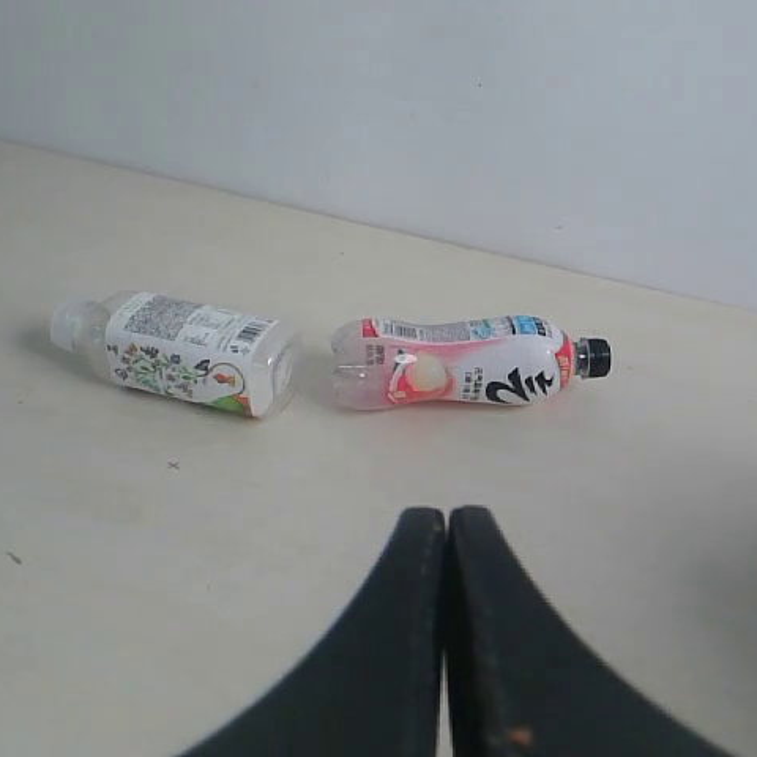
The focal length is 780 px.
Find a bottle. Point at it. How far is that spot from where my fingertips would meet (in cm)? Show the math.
Where the fingertips would meet: at (438, 554), depth ~ 12.0 cm
Bottle: at (212, 355), depth ~ 53.4 cm
Forward = object depth - fingertip depth = 53.4 - 12.0 = 41.4 cm
Right of the fingertips ~ -15.7 cm
Down from the fingertips ~ -2.6 cm
Straight-line distance = sqrt(forward**2 + right**2 + down**2) = sqrt(41.4**2 + (-15.7)**2 + (-2.6)**2) = 44.4 cm
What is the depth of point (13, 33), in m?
0.829
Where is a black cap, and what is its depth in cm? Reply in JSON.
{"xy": [600, 354], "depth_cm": 58.9}
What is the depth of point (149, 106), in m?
0.826
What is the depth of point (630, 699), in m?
0.070
